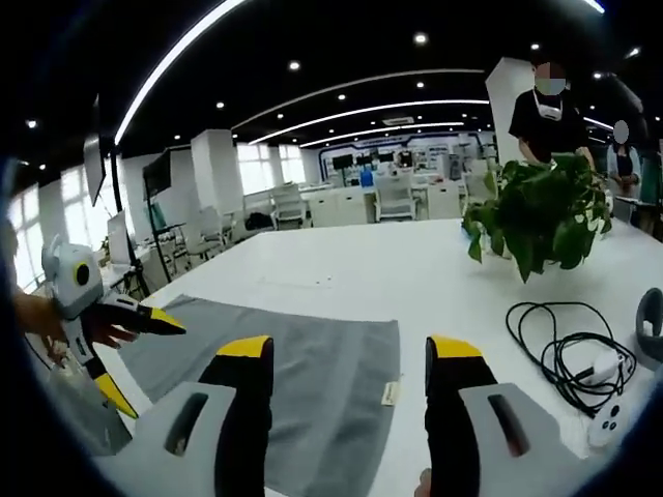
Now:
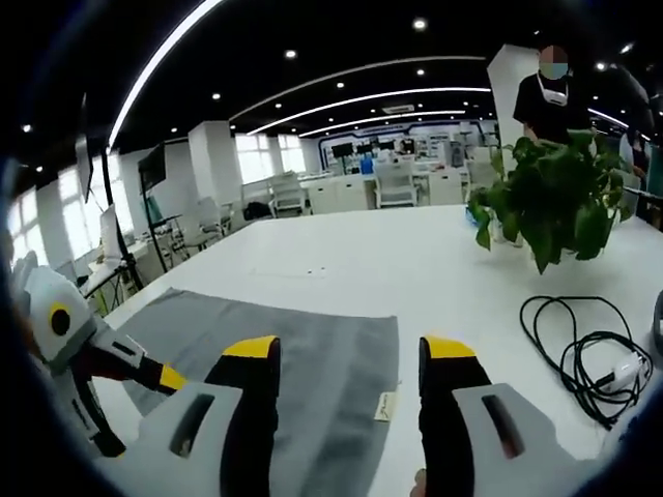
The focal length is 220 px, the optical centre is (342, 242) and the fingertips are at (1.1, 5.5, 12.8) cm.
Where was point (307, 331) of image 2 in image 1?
[319, 335]
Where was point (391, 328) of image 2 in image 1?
[392, 330]
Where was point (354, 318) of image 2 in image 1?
[360, 322]
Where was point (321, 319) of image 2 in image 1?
[331, 323]
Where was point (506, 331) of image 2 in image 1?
[493, 333]
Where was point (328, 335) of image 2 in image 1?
[338, 338]
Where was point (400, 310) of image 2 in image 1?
[400, 315]
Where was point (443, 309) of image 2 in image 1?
[438, 314]
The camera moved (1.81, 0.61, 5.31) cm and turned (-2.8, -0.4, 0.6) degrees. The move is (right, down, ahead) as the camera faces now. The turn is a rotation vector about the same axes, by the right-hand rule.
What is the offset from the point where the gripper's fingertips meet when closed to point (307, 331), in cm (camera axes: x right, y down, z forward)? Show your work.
Match in image 1: (319, 335)
Lens distortion: small
Without the rotation = (319, 335) rotated by (2.8, 0.4, -0.6) degrees = (322, 323)
Parallax in x = 322 − 307 = 15 px
Pixels from centre = 322 − 342 = -20 px
Depth = (focal length × move right − pixels from centre × move ahead) ÷ parallax = (220 × 1.81 − (-20) × 5.31) ÷ 15 = (398.2 − (-106.2)) ÷ 15 = 504.4 ÷ 15 = 33.6 cm
Right of the camera ≈ -5.8 cm
Down from the camera ≈ 14.7 cm
Offset = (right, down, depth) − fingertips = (-5.8, 14.7, 33.6) − (1.1, 5.5, 12.8) = (-6.9, 9.2, 20.8) cm
Between the fingers? no
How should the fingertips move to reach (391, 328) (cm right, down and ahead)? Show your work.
Match in image 1: (392, 330)
Lens distortion: too large to triangulate
Depth by eye ≈ 31.7 cm
Right of the camera ≈ 7.5 cm
Down from the camera ≈ 13.4 cm
Offset = (right, down, depth) − fingertips = (7.5, 13.4, 31.7) − (1.1, 5.5, 12.8) = (6.4, 7.9, 18.9) cm
Between the fingers? no
